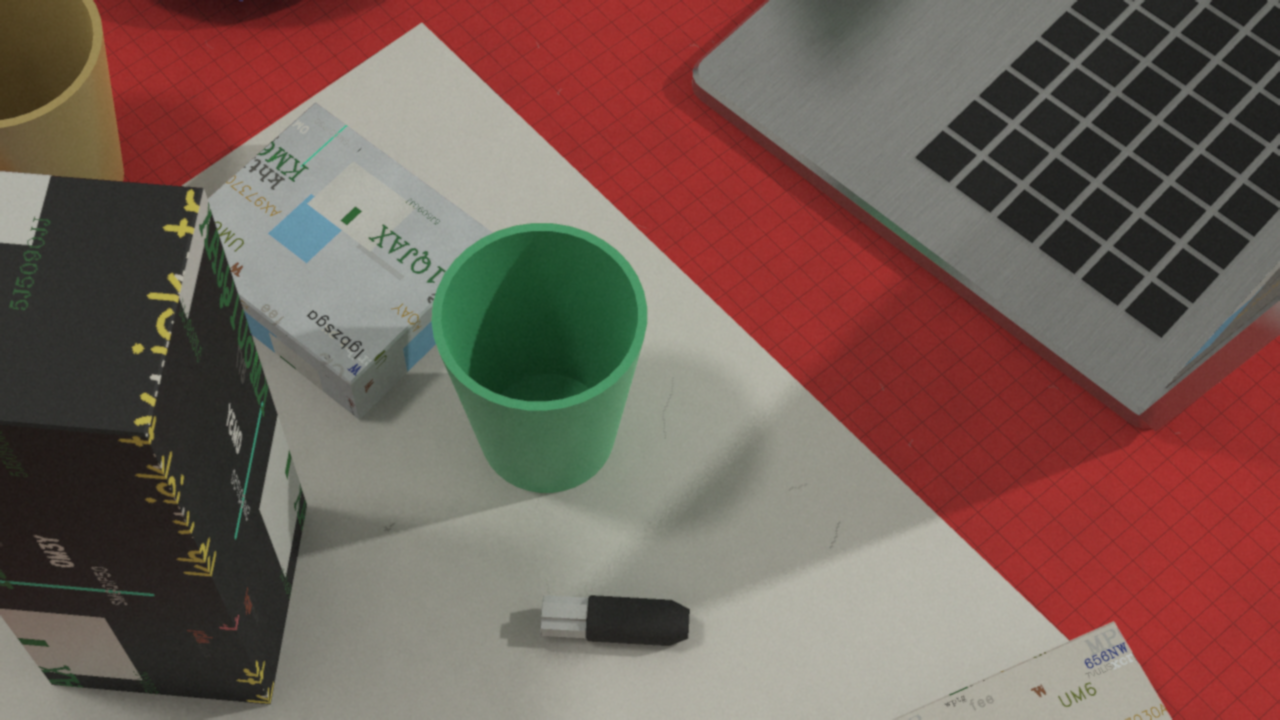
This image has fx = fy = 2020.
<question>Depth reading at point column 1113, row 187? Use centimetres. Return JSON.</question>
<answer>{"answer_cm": 73.7}</answer>
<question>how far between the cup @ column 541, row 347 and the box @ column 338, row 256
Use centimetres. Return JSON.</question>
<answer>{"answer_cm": 7.8}</answer>
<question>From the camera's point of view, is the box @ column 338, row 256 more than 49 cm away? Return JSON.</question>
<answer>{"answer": true}</answer>
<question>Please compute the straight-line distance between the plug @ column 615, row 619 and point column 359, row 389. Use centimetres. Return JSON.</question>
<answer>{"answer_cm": 11.9}</answer>
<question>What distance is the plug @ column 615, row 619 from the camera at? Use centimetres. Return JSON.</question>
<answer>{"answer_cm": 65.5}</answer>
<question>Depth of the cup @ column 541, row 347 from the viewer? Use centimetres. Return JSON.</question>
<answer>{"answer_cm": 69.5}</answer>
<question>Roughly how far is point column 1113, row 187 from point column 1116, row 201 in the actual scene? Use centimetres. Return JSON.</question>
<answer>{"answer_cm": 0.6}</answer>
